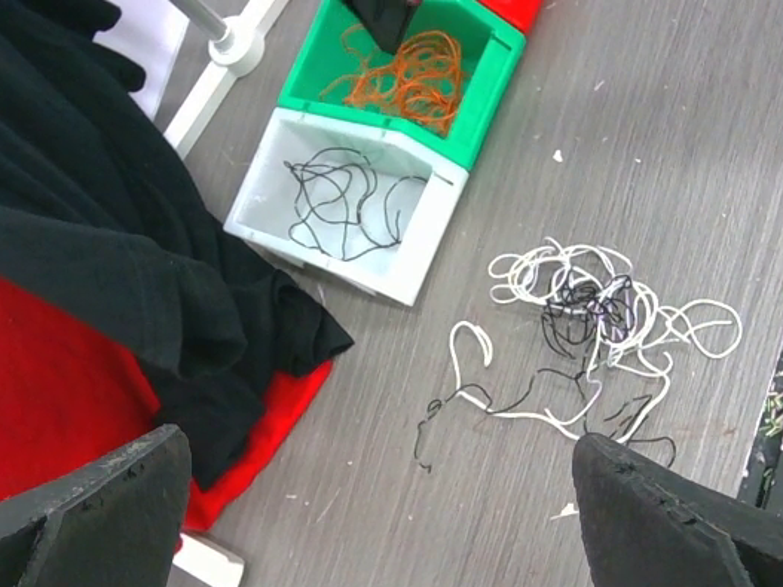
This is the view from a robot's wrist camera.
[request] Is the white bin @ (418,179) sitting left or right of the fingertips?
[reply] right
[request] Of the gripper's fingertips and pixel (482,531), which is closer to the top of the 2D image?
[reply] the gripper's fingertips
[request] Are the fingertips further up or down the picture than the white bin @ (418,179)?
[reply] down
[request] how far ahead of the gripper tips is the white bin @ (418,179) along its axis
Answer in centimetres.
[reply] 39.7 centimetres
